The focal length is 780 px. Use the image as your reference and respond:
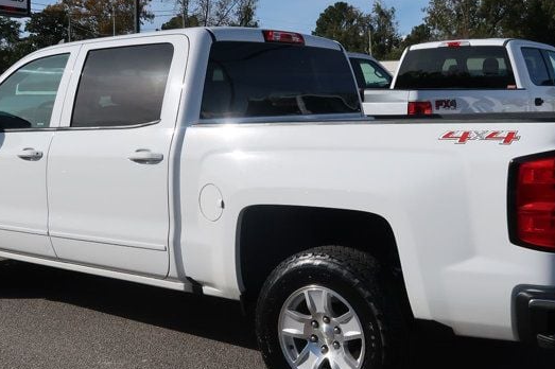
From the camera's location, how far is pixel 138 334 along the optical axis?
5034 millimetres

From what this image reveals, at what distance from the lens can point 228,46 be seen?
4.64 m

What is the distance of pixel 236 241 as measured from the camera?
4.01m

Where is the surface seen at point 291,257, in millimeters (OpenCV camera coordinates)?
(67, 360, 3872)

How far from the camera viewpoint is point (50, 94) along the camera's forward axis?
17.2ft

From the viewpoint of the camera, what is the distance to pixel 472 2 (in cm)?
4799

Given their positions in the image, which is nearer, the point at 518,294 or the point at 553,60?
the point at 518,294

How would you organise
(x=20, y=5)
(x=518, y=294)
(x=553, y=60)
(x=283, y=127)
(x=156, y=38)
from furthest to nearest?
1. (x=20, y=5)
2. (x=553, y=60)
3. (x=156, y=38)
4. (x=283, y=127)
5. (x=518, y=294)

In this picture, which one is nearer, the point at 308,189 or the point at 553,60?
the point at 308,189

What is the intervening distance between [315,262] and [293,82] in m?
1.71

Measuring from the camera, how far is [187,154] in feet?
13.9

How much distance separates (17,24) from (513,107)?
63669 millimetres

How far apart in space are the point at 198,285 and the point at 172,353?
1.96 feet

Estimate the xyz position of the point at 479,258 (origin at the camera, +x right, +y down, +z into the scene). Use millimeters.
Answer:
(837, 307, 3264)

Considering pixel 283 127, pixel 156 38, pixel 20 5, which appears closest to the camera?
pixel 283 127

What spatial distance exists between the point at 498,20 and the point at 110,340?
46.5 metres

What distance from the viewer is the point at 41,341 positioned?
16.1 feet

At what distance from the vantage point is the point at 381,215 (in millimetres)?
3492

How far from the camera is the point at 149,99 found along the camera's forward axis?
4.58m

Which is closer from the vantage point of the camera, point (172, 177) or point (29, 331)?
point (172, 177)

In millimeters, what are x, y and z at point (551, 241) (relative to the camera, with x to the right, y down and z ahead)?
(1090, 227, 3135)

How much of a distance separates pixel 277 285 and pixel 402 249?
26.8 inches

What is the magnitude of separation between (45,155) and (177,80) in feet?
3.82
